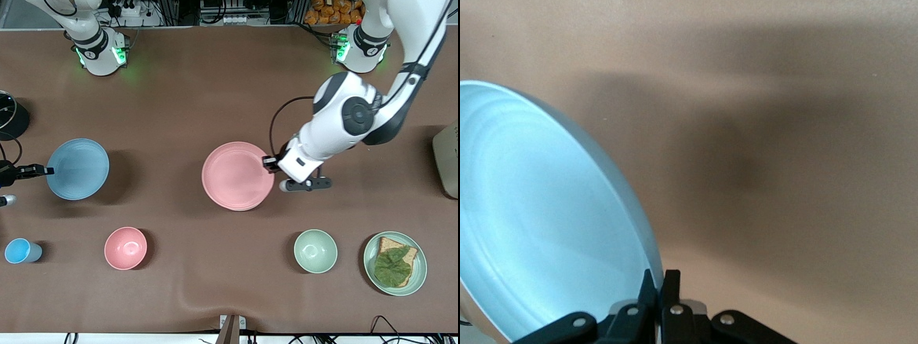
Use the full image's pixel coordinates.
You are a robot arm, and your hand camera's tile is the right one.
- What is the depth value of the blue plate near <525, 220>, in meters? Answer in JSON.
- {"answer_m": 0.201}
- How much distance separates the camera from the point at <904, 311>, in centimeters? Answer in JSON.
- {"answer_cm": 25.6}
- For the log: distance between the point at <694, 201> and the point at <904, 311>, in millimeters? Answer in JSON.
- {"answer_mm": 203}
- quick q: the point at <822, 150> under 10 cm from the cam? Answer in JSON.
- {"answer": false}
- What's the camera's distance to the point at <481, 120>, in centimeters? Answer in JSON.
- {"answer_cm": 16.4}
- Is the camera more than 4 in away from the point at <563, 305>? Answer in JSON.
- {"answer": true}
